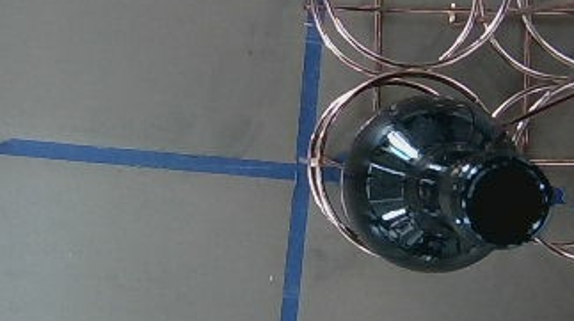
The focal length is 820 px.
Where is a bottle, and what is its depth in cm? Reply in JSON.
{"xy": [441, 190], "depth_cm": 26.5}
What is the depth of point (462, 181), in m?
0.235
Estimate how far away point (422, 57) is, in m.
0.481
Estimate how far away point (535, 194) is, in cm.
22.9
